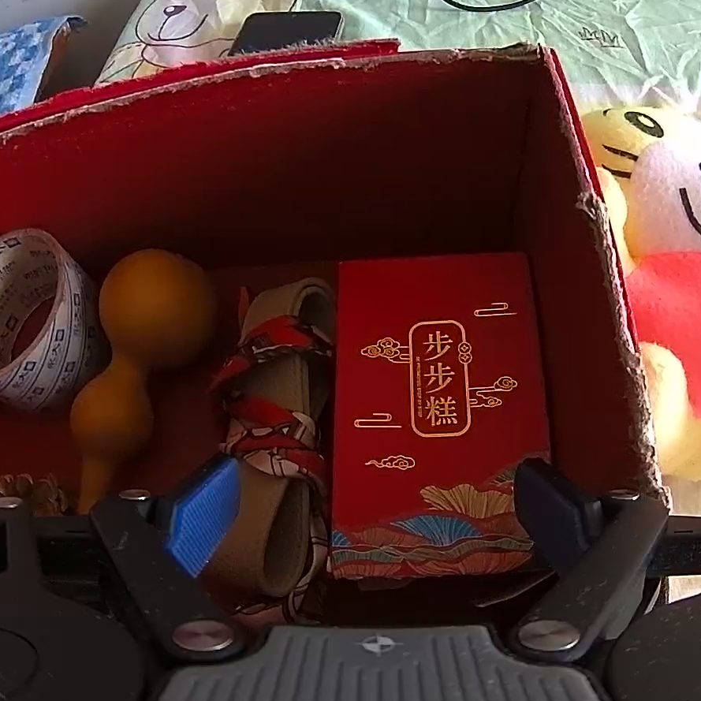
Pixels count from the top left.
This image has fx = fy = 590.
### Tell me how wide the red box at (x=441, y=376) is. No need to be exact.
8 centimetres

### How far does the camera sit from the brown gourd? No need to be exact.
23 centimetres

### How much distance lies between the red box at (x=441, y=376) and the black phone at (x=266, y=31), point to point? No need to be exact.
28 centimetres

